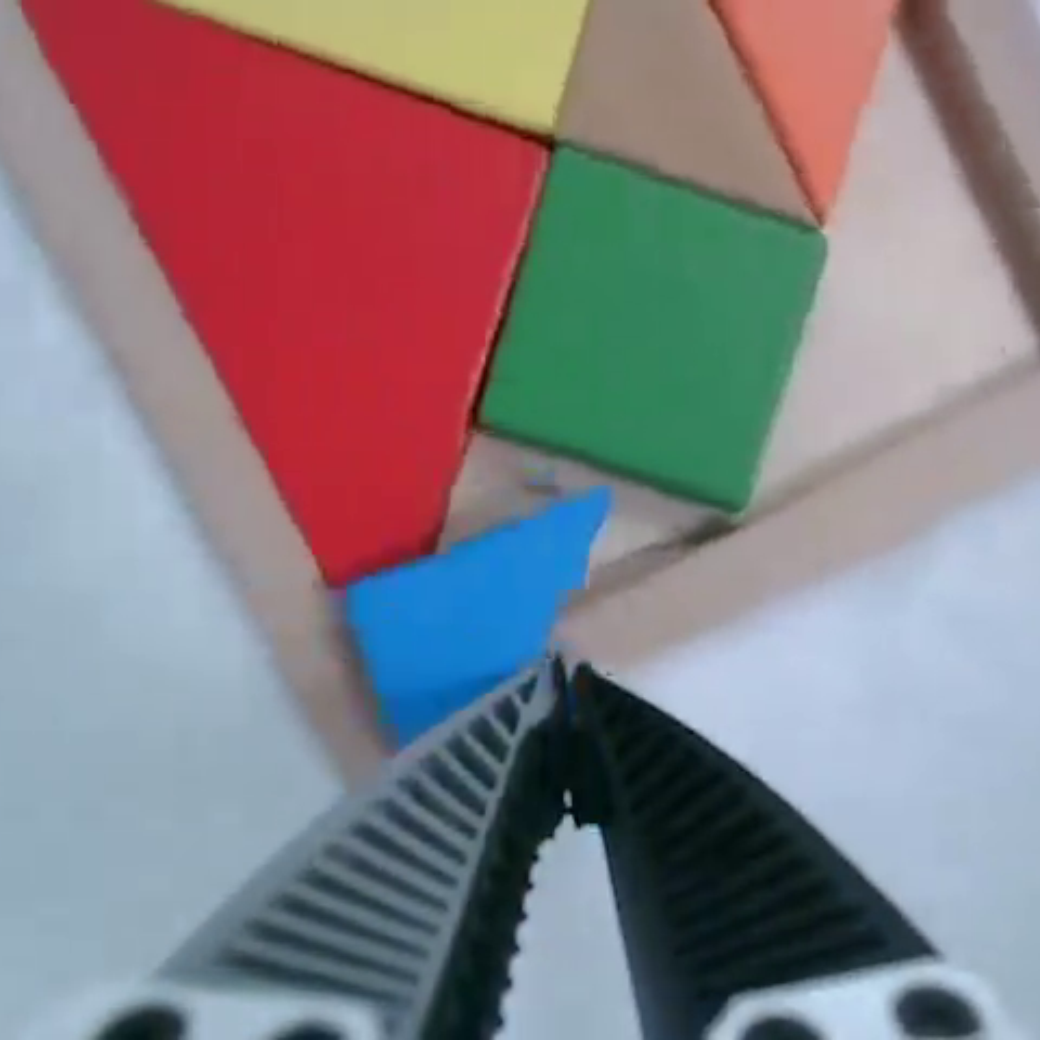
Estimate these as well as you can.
Pick the item nearer the photo's left edge: the green square or the orange triangle at (809, 66)?
The green square

If a pointer landed on the orange triangle at (809, 66) when it was meant for the green square, which direction would correct it, right or left?
Left

Scanning the photo bottom row first and moving up, which gets encountered later, the large red triangle at (302, 261) or the yellow triangle at (419, 44)?
The yellow triangle

